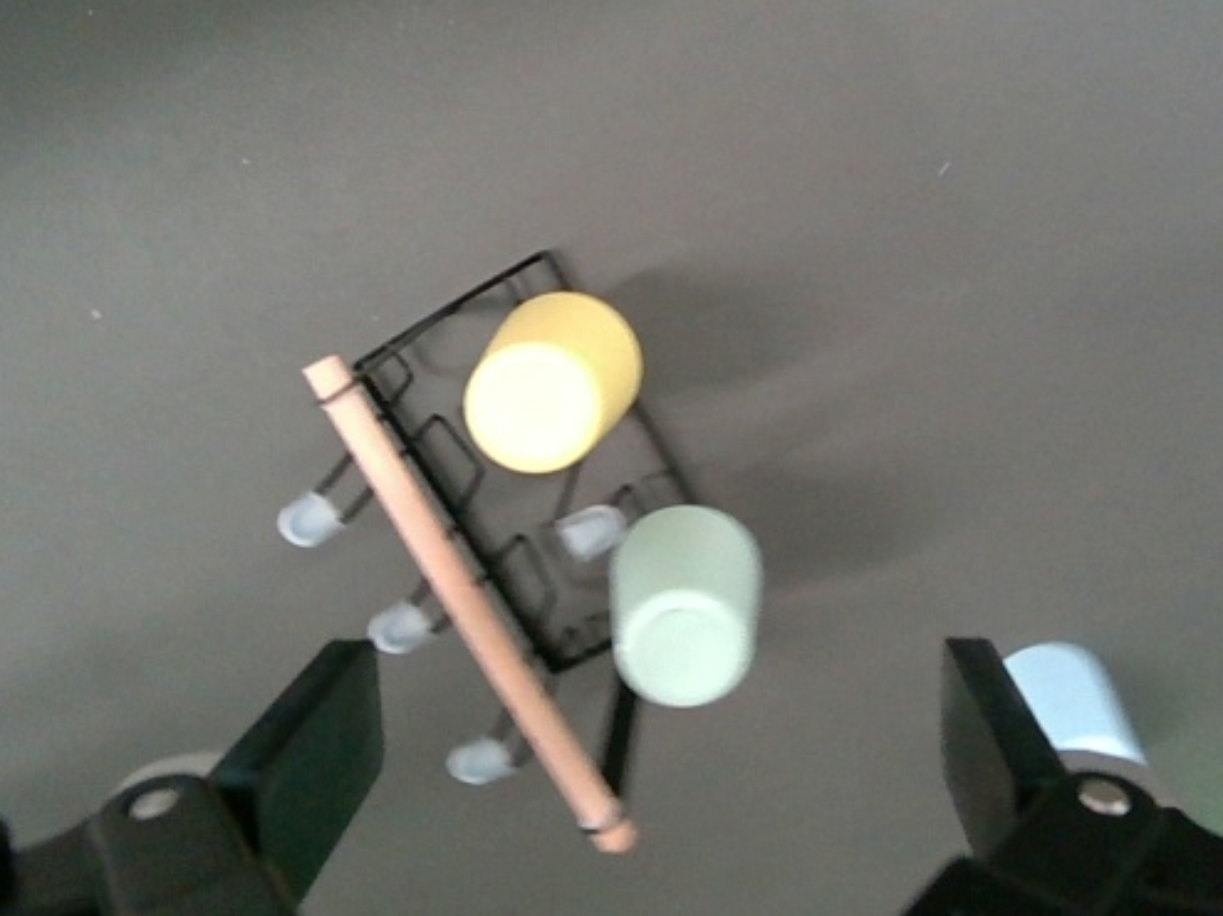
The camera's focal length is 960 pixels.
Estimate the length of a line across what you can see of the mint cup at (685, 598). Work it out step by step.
Real size: about 10.0 cm
Edge pixels: (685, 506), (685, 706)
Size in pixels = 706 - 506 = 200 px
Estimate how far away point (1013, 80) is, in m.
0.521
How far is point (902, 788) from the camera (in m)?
0.617
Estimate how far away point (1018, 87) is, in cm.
52.2
